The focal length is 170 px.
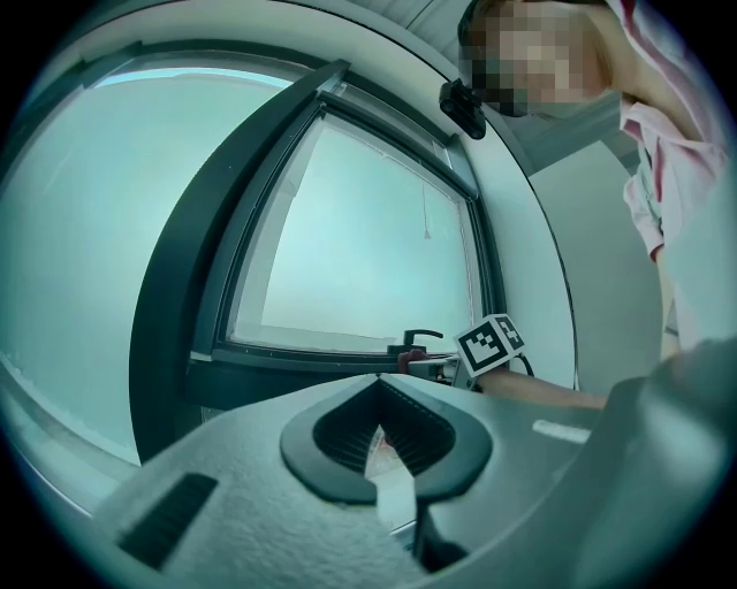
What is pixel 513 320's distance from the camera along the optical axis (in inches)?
23.21

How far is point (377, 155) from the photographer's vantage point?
578 mm

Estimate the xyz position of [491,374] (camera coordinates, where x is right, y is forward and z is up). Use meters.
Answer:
(0.160, 0.194, -0.112)

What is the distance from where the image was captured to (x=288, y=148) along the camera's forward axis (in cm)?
32.0

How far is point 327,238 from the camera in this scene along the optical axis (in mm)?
408

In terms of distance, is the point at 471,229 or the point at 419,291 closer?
the point at 419,291

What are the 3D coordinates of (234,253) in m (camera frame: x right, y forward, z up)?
(-0.214, 0.227, 0.059)

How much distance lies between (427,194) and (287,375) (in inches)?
31.54

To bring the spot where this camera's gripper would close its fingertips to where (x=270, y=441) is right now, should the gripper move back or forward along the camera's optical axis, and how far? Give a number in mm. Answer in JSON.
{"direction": "back", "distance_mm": 66}

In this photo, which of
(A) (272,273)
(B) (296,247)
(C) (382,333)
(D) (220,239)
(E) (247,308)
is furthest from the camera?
(C) (382,333)

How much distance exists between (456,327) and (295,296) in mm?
547

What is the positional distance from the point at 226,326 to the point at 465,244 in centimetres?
89.1

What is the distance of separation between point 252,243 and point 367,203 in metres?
0.347

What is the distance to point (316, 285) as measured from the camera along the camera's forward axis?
37.1 cm

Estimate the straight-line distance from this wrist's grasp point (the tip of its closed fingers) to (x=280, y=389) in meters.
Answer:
0.223

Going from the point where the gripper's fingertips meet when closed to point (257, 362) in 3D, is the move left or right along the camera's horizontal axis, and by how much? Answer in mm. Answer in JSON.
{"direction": "left", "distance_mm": 174}

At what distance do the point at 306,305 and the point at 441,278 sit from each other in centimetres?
46.6

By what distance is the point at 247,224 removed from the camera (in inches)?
10.11

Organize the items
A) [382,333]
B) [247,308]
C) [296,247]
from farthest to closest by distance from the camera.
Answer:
[382,333]
[296,247]
[247,308]

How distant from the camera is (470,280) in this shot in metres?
0.697

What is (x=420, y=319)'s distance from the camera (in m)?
0.507

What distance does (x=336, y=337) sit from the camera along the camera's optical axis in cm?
37.0

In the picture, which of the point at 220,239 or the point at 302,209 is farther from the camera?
the point at 302,209

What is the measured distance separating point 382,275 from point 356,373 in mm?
264

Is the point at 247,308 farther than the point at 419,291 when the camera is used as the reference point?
No

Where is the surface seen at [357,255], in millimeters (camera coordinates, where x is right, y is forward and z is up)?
(-36, 440, 92)

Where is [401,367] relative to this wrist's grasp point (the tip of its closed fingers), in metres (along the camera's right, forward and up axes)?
(0.050, 0.213, -0.096)
